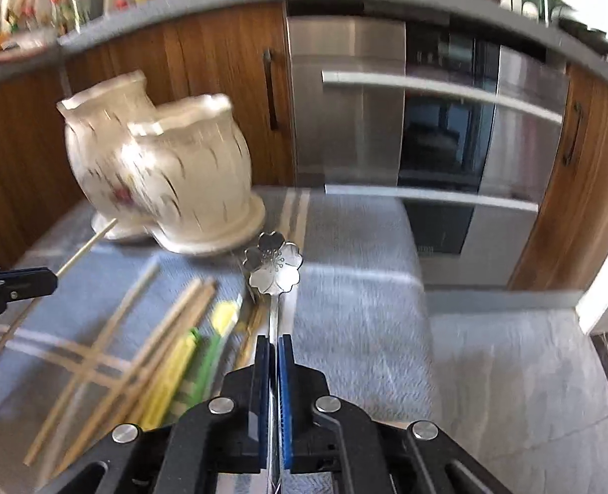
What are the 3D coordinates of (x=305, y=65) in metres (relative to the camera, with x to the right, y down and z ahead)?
(0.011, -0.312, 0.463)

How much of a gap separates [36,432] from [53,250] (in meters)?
0.23

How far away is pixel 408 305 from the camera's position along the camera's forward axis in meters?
0.20

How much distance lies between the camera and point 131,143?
0.646ft

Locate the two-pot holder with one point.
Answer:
(164, 163)

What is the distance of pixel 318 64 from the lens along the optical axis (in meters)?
0.46

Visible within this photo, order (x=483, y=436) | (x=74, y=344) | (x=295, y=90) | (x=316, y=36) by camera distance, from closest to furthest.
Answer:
(x=74, y=344), (x=316, y=36), (x=295, y=90), (x=483, y=436)

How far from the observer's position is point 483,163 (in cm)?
54.5

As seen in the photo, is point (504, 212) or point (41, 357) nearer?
point (41, 357)

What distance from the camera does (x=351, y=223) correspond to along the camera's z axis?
28.3cm

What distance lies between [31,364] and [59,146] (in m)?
0.53

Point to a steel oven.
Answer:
(433, 133)

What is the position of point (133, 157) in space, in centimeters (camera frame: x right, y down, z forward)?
(-12.2, -6.8, 19.4)

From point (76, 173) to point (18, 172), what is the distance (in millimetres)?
355

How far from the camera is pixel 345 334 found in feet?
0.61

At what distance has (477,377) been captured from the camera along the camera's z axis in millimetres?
662

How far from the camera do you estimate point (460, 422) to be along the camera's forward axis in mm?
572

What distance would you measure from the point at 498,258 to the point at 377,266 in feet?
2.09

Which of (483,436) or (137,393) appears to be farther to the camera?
(483,436)
